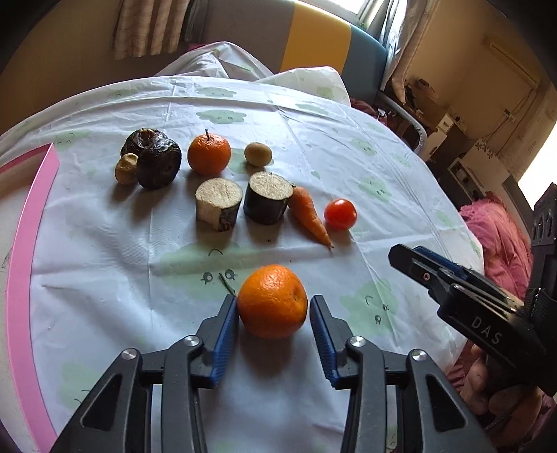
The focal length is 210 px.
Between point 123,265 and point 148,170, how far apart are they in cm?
7.2

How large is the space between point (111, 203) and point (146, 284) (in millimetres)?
81

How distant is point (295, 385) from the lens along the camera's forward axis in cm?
10.7

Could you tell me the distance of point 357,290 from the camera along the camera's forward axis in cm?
15.8

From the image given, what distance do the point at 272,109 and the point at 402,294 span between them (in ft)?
1.015

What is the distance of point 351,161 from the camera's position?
274 mm

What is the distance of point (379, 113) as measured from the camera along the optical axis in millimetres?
1002

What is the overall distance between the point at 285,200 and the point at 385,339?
0.134 metres

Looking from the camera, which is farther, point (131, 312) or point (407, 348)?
point (407, 348)

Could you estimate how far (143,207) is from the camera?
0.142 m

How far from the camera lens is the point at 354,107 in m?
0.992

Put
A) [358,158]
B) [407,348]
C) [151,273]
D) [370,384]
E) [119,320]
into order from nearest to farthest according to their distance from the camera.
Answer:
[370,384]
[119,320]
[151,273]
[407,348]
[358,158]

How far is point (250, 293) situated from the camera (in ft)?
0.339

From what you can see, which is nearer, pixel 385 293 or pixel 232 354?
pixel 232 354

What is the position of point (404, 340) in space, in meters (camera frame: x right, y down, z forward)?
(0.111, 0.083, 0.144)

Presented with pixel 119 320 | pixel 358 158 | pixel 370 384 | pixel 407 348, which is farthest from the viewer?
pixel 358 158

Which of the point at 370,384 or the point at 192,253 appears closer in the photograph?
the point at 370,384

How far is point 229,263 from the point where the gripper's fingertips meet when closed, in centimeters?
3.7

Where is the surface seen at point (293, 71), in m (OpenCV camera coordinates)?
(0.058, -0.502, 0.478)

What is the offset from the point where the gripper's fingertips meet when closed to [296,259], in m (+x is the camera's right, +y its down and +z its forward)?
(0.017, -0.023, 0.027)

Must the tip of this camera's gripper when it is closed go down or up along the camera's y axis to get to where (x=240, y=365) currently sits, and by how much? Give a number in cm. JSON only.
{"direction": "down", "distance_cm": 3.4}

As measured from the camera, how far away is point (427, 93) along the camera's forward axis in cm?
120.0

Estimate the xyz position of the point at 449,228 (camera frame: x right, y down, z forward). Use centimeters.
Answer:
(31.9, -2.7, 29.0)

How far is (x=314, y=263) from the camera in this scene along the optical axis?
6.30 inches

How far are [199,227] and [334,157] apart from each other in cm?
20.6

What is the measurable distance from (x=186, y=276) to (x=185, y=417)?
0.095 metres

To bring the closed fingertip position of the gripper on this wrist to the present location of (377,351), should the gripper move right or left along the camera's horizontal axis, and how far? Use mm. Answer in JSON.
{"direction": "right", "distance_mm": 40}
